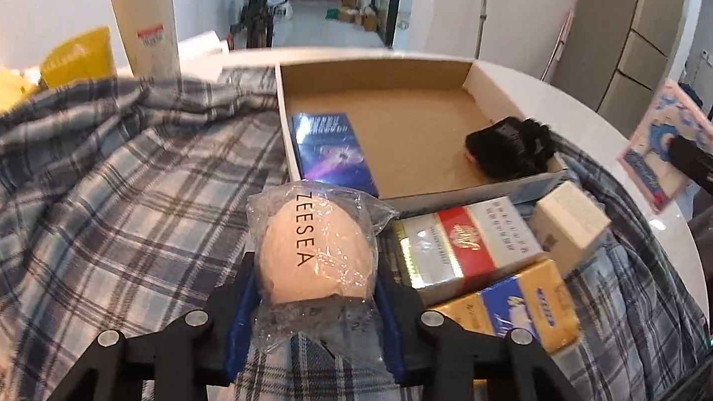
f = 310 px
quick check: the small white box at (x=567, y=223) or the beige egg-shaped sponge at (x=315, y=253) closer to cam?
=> The beige egg-shaped sponge.
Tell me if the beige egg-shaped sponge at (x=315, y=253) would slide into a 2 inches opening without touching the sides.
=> Yep.
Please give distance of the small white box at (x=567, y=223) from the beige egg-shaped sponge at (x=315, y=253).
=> Approximately 18 centimetres.
